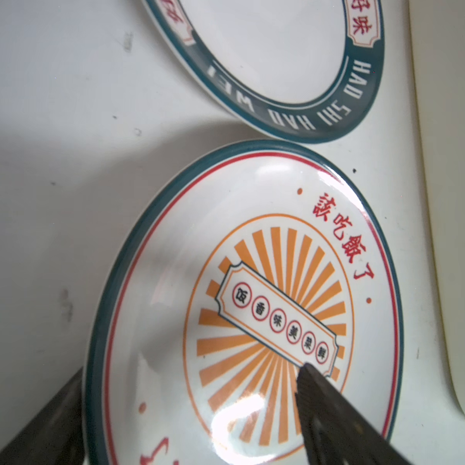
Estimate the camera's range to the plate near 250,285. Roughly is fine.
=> Approximately 124 mm.
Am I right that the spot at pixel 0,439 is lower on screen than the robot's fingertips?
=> Yes.
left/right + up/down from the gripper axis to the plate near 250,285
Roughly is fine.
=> 27 mm right, 9 mm up.
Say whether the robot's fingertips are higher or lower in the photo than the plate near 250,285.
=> Lower.
